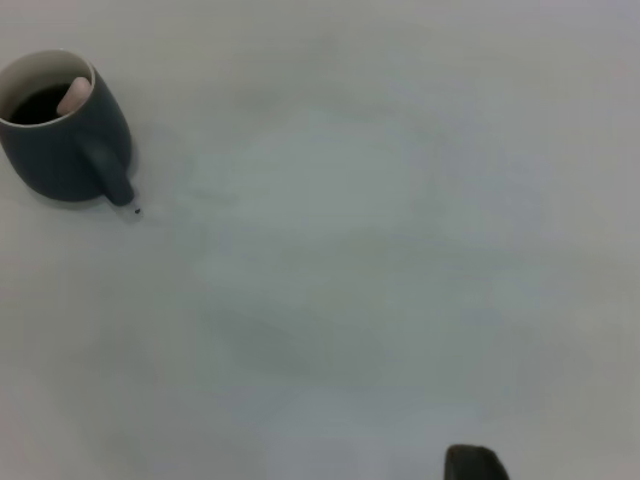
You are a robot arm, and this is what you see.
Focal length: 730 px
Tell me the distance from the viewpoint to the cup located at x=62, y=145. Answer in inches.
approximately 21.6 inches

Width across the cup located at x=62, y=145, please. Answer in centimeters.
approximately 9.3 centimeters

